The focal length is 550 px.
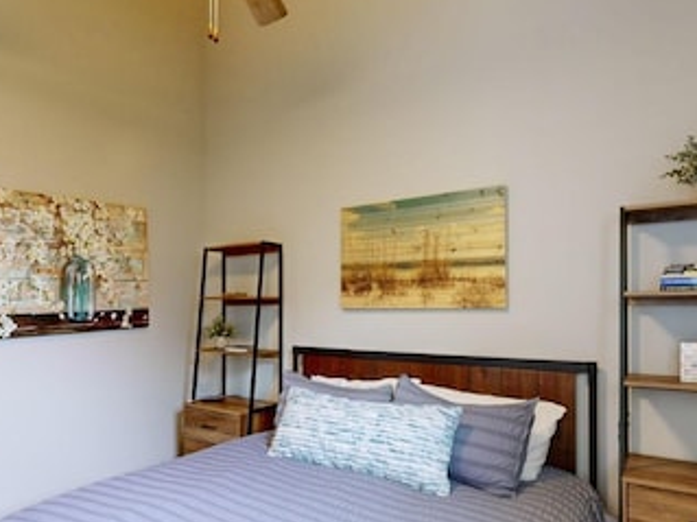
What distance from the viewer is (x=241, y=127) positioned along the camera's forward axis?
11.9 ft

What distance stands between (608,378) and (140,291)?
246 centimetres

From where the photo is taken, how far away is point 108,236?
9.74ft

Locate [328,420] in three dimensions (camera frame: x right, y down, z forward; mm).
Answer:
(-101, 689, 2326)

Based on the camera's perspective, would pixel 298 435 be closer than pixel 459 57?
Yes

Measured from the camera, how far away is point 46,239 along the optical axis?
2.61m

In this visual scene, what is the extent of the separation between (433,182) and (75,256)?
193 cm

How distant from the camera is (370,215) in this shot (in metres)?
3.10

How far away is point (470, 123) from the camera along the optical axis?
2.89 meters

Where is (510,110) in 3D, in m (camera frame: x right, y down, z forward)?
(0.71, -0.69, 2.81)

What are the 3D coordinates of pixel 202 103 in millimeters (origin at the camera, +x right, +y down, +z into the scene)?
(-1049, -1091, 3780)

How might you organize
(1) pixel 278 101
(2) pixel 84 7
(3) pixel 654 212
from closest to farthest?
(3) pixel 654 212 → (2) pixel 84 7 → (1) pixel 278 101

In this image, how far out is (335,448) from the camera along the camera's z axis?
2.25m

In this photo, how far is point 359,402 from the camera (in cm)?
234

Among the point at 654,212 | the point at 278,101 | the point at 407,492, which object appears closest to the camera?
the point at 407,492

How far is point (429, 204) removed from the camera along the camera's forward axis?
9.68ft

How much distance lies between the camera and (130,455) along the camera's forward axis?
307 cm

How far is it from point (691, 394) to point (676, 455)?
25 cm

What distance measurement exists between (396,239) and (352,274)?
316 mm

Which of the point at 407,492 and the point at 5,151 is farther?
the point at 5,151

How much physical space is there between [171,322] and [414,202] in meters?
1.68

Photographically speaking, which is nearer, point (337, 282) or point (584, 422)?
point (584, 422)

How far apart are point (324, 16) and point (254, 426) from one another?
2465 millimetres
